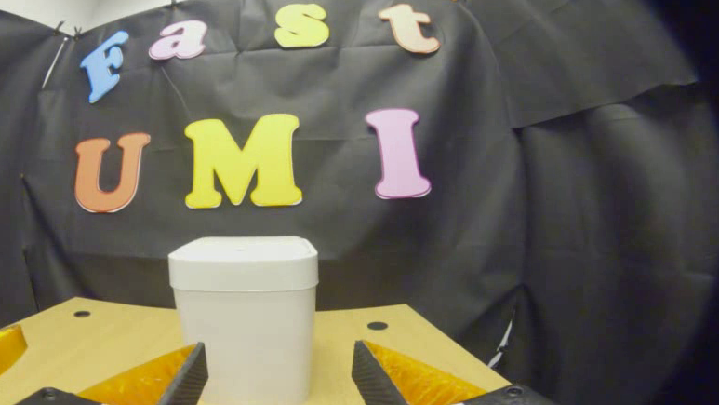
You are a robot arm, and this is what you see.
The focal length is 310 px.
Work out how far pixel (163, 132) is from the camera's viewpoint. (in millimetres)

About 755 millimetres from the camera.

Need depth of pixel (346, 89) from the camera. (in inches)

34.3 inches from the camera.

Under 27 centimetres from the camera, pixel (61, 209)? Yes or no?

no

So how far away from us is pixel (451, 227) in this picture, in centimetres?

Around 88.1 centimetres.

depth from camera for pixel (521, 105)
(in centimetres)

The camera is 81.1 centimetres from pixel (521, 105).

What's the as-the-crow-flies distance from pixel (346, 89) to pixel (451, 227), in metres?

Close to 0.571 metres.

